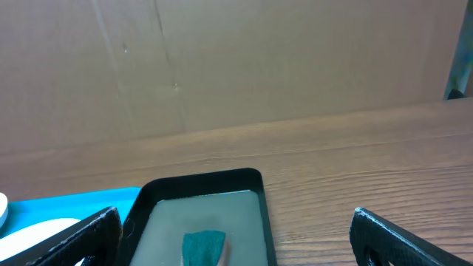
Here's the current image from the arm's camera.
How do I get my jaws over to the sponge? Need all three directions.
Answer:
3.3 centimeters to the left, 15.5 centimeters down, 12.0 centimeters forward
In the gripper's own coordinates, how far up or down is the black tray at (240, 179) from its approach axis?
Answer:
15.5 centimeters down
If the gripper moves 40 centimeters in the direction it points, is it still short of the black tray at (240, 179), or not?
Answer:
no
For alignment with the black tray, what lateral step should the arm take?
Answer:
0.8 centimeters to the right
